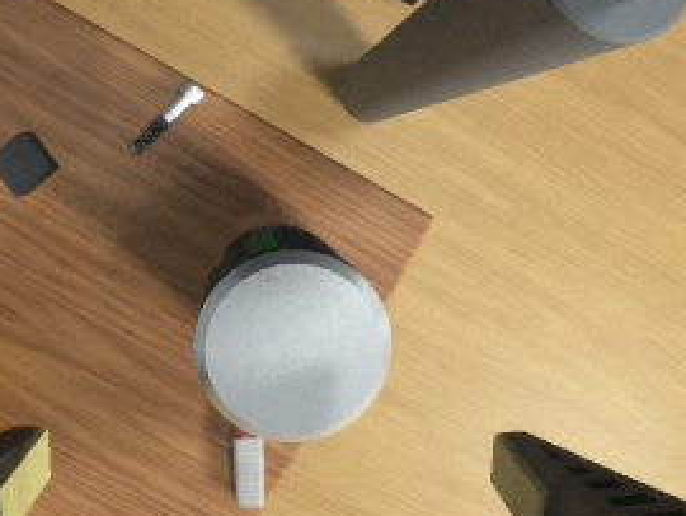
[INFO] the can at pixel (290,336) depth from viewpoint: 10.8 inches
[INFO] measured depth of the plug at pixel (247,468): 15.4 inches
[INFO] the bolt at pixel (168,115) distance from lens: 14.6 inches
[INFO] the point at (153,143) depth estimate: 15.0 inches
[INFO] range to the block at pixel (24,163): 13.9 inches
